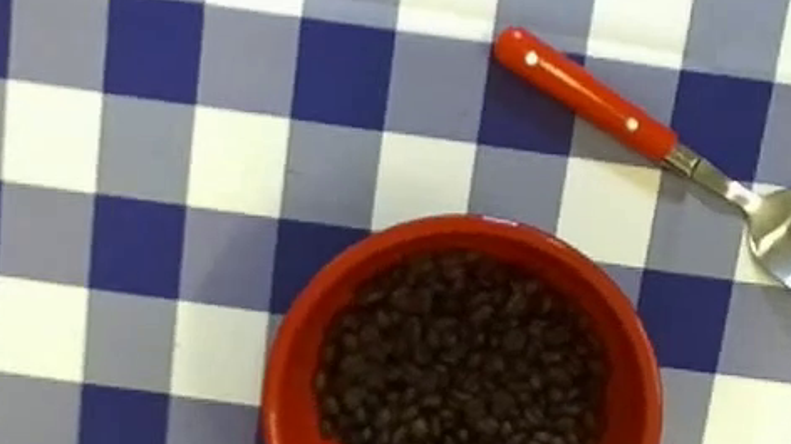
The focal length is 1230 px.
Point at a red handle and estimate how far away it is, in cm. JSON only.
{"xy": [523, 52], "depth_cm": 51.0}
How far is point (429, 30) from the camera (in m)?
0.520
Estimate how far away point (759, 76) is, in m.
0.521
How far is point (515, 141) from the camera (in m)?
0.529
